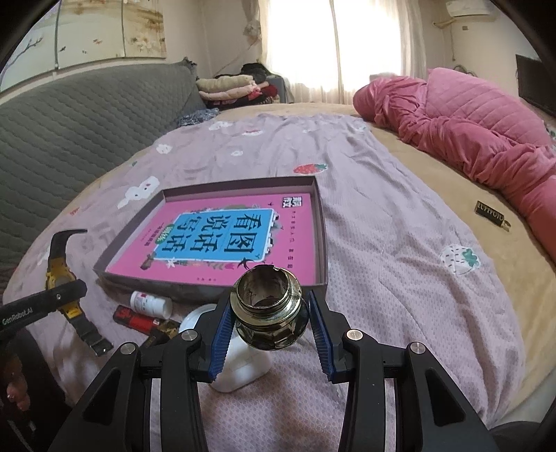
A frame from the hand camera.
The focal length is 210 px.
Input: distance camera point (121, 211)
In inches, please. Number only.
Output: 15.6
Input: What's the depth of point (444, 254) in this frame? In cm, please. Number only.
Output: 22.0
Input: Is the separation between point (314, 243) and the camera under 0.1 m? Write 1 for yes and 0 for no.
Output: 0
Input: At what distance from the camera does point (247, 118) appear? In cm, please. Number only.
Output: 94.1
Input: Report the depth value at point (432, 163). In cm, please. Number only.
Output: 48.4
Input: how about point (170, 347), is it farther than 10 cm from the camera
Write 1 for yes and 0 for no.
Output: 0
